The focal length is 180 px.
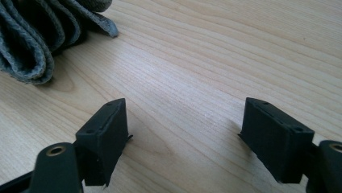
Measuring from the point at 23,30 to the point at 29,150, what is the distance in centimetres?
7.1

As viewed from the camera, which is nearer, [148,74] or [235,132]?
[235,132]

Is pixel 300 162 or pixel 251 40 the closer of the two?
pixel 300 162

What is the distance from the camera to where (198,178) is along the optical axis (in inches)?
3.76

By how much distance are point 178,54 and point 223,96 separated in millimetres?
49

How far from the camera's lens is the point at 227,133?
10.8 cm

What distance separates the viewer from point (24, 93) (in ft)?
0.395

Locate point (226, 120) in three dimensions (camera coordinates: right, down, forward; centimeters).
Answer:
(3.5, 1.6, 11.2)

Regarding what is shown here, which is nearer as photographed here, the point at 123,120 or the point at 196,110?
the point at 123,120

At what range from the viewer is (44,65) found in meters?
0.111

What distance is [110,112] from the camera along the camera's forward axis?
2.95 inches

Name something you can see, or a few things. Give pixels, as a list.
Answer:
- cloth (38, 32)

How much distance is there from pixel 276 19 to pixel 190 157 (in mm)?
148

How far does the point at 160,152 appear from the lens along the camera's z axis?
0.103m

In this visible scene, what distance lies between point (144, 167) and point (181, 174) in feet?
0.069

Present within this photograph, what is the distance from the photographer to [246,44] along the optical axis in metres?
0.144

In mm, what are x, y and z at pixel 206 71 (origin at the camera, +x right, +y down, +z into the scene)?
(27, -19, 131)

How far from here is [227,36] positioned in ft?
0.487
